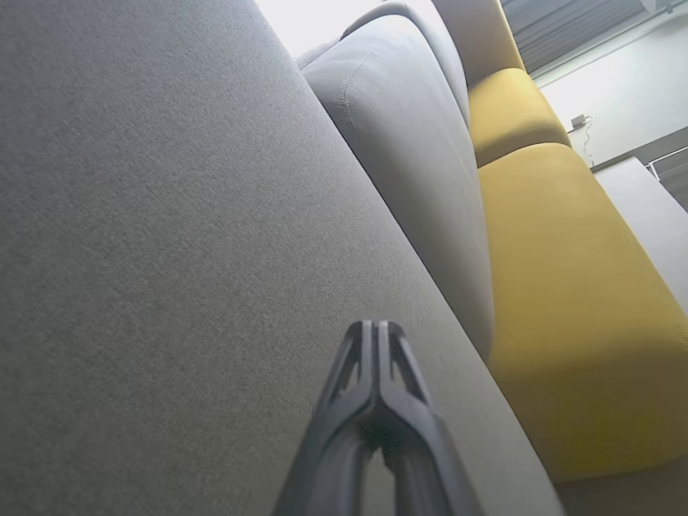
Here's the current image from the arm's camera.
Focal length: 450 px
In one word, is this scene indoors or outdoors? Indoors
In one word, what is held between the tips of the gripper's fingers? Nothing
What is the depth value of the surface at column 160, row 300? 18.6 cm.
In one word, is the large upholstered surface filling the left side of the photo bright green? Grey
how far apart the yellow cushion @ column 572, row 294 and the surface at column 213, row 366 84.5 cm.
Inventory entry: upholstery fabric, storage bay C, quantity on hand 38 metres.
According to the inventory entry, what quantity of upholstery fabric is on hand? The quantity of upholstery fabric on hand is 38 metres.
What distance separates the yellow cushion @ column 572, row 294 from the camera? 86.4 cm.
